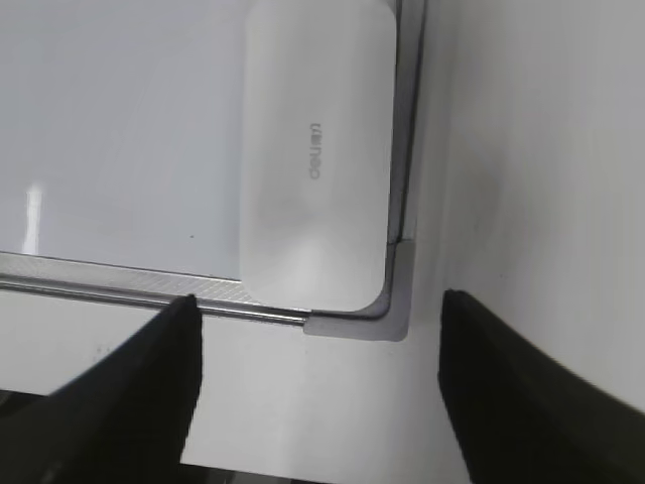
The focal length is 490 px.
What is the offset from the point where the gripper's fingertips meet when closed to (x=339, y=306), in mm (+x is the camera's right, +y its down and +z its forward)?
(7, 9, 86)

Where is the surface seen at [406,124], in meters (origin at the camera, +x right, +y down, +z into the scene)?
(0.037, -0.045, 0.226)

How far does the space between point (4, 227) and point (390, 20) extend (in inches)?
8.03

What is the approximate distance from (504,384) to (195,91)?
0.195 meters

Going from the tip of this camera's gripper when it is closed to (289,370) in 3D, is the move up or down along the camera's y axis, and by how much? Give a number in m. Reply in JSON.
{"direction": "down", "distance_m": 0.046}

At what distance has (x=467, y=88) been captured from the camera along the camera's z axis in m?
0.231

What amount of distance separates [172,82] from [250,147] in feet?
0.206

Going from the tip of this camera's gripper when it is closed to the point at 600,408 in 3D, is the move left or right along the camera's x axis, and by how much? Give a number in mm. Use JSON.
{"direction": "right", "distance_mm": 42}

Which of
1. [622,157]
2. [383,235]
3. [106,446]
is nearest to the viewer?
[106,446]

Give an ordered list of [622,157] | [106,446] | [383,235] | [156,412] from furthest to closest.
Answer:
[622,157]
[383,235]
[156,412]
[106,446]

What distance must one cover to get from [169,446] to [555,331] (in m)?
0.193

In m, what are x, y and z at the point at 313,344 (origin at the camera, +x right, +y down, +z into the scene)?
(-0.005, 0.058, 0.239)

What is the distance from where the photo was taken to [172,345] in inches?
3.80

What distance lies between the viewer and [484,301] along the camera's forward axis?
0.234 metres

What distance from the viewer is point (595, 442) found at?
0.064 meters

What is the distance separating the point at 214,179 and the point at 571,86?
0.561 feet

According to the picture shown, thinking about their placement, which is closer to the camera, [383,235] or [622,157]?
[383,235]

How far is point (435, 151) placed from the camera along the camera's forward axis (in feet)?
0.764

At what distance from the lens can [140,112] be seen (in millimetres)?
235

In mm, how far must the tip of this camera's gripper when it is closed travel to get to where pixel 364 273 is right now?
85

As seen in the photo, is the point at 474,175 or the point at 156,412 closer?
the point at 156,412

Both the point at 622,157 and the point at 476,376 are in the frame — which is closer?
the point at 476,376

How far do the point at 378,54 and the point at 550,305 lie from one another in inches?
5.46

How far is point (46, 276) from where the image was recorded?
9.45 inches

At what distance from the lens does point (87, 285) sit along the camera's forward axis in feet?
0.785

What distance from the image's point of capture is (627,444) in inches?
2.50

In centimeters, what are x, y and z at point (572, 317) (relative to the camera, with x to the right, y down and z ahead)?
(11.5, 4.3, 23.1)
